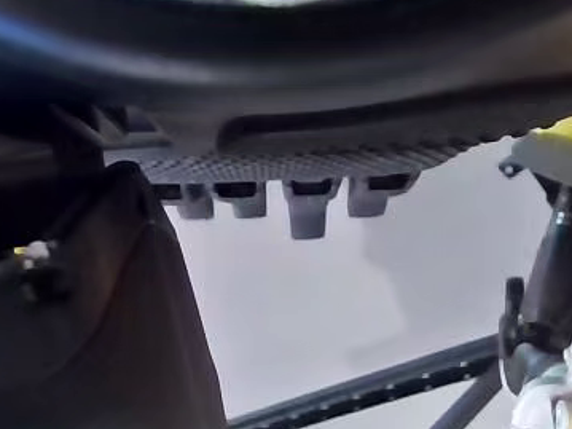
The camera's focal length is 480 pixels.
Judge whether point (27, 370) lies more than 6.5 centimetres away from the camera.
(A) Yes
(B) No

B

At what distance from the camera does point (72, 13) appear?
(A) 10.1 centimetres
(B) 3.5 centimetres
(C) 4.9 centimetres
(D) 7.1 centimetres

C

What's the depth of point (387, 163) in this frame?
(A) 13.7 centimetres
(B) 8.0 centimetres
(C) 23.4 centimetres

B

Estimate how far from the lens point (282, 155) is.
(A) 15.6 centimetres
(B) 7.5 centimetres

B

Point (383, 126) — depth?
(A) 3.0 centimetres
(B) 9.8 centimetres
(C) 4.4 centimetres
(D) 6.6 centimetres

D

